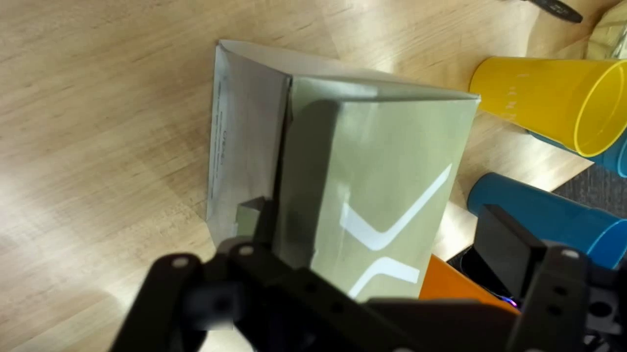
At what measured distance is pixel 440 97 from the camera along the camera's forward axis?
0.175 meters

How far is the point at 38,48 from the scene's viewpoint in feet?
0.755

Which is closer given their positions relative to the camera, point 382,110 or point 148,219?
point 382,110

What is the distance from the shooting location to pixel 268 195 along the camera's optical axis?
0.164 m

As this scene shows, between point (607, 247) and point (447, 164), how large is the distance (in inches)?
13.27

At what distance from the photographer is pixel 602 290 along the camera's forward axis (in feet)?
0.360

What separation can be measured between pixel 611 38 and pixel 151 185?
523 mm

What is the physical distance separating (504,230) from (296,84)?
99 millimetres

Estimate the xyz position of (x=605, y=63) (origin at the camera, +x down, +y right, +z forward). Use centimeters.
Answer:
(-9.2, 23.9, 29.4)

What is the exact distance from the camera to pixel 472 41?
38.2cm

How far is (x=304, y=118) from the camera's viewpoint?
139 millimetres

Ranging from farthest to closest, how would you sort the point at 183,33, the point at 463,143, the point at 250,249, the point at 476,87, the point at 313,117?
the point at 476,87 > the point at 183,33 > the point at 463,143 > the point at 313,117 > the point at 250,249

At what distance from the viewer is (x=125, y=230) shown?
0.981 ft

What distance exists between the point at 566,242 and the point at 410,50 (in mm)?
254

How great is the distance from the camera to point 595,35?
445 millimetres

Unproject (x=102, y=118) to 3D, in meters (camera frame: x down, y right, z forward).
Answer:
(-0.042, -0.153, 0.260)

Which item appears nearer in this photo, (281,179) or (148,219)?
(281,179)

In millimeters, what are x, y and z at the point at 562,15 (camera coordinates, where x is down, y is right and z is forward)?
(-190, 293, 425)

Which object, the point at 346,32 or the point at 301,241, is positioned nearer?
the point at 301,241

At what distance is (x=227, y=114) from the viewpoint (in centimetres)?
24.7

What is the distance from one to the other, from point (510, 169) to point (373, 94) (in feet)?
1.398

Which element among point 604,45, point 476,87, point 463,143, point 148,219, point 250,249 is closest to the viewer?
point 250,249

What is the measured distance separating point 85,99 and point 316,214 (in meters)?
0.208
